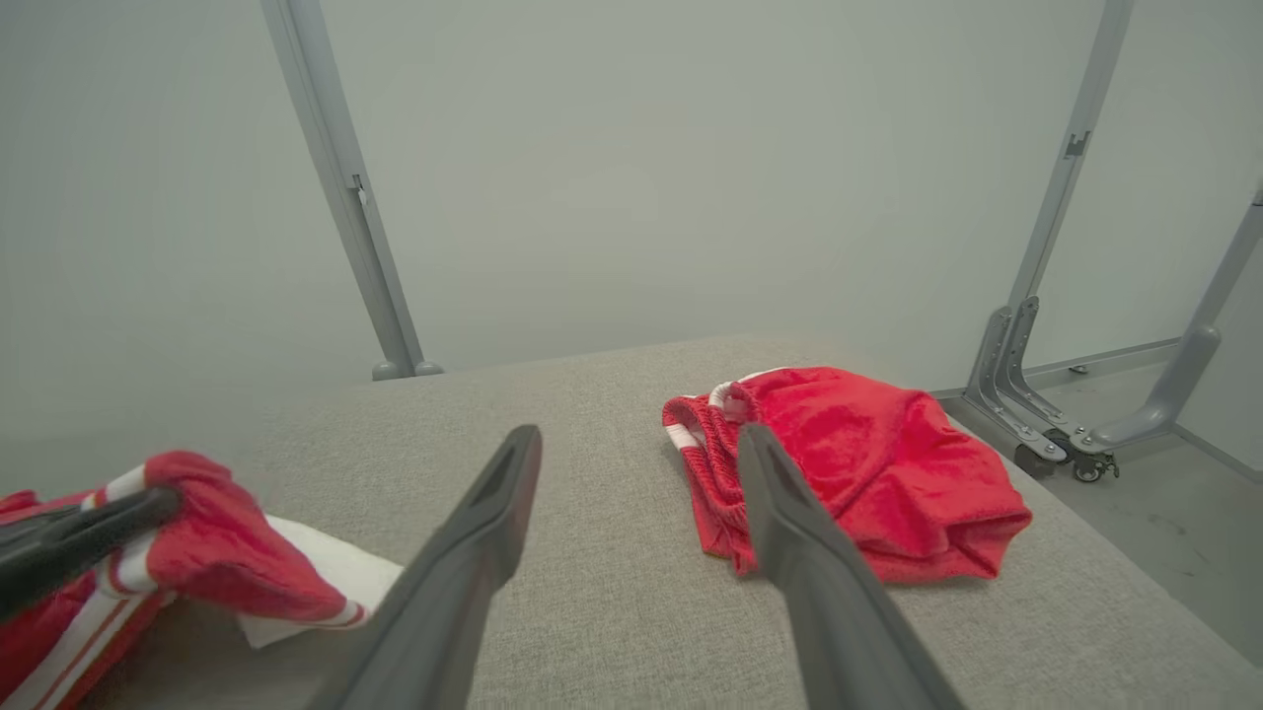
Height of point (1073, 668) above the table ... 0.0 centimeters.
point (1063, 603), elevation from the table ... 0.0 centimeters.
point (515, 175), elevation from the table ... 12.5 centimeters.
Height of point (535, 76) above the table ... 23.3 centimeters.
